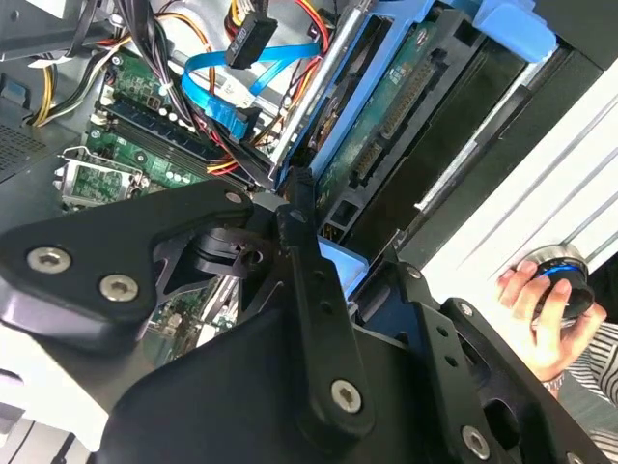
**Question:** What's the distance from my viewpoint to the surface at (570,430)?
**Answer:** That's 3.3 in.

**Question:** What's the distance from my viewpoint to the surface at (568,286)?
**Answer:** That's 14.8 in.

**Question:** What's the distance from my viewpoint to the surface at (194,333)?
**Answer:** That's 17.3 in.

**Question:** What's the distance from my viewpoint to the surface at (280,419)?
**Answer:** That's 2.4 in.

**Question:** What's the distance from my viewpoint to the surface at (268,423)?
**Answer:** That's 2.4 in.

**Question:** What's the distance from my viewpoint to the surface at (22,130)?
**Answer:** That's 12.7 in.

